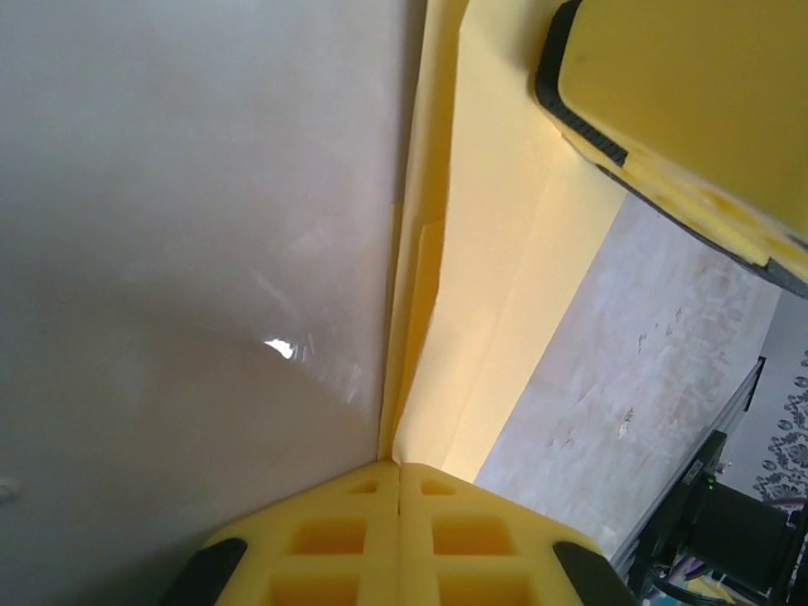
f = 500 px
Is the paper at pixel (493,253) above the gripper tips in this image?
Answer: Yes.
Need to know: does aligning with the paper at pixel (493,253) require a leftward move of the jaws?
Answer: No.
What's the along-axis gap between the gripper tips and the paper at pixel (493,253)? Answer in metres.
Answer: 0.021 m or so.
